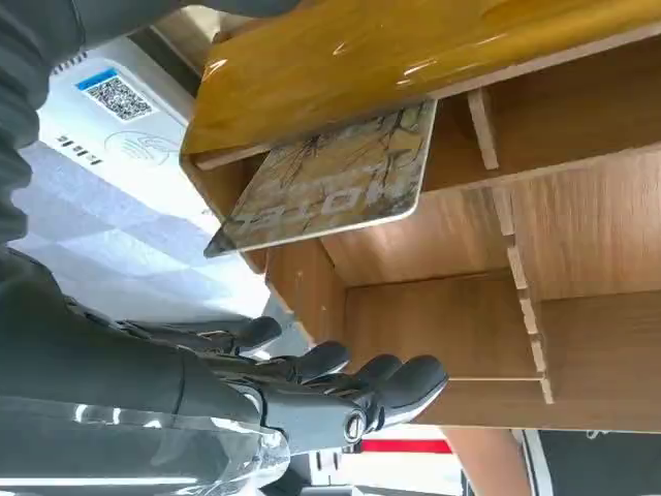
Locate a card and estimate the distance from the camera (cm). Answer 'None' if you can't see it.
(334,181), 11cm
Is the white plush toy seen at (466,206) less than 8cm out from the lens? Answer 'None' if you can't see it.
None
Is pixel (540,82) nearer the camera than pixel (252,234), or is it the reverse?
Pixel (252,234).
